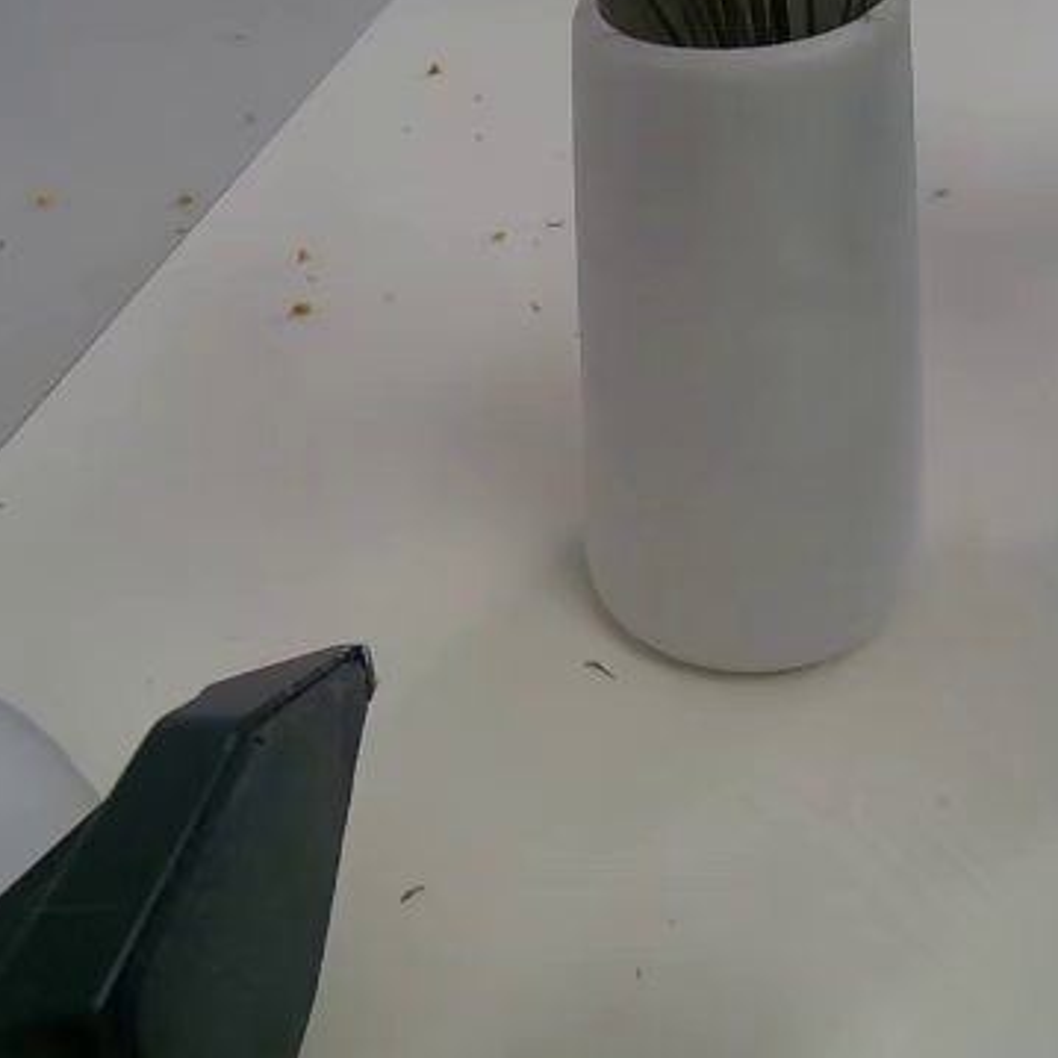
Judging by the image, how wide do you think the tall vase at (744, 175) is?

3 inches

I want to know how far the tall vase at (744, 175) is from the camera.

7 inches

